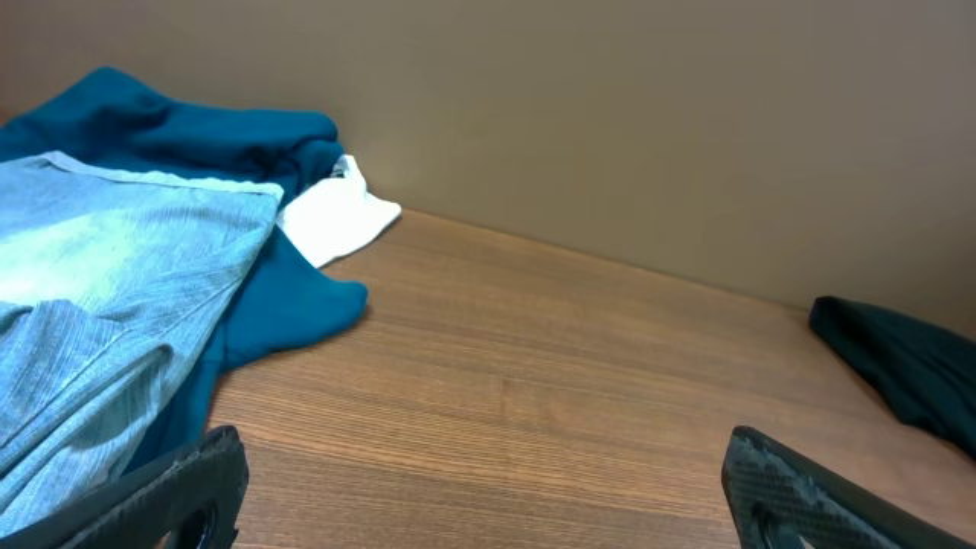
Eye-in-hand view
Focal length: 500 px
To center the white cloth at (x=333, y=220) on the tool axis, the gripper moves 15.7 centimetres to the left and 9.7 centimetres down.
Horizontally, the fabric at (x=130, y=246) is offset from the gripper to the left.
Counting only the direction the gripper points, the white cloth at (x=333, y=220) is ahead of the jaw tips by 39.9 centimetres.
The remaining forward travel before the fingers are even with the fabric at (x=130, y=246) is 23.7 centimetres.
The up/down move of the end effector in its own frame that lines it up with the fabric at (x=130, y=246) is 5.6 centimetres down.
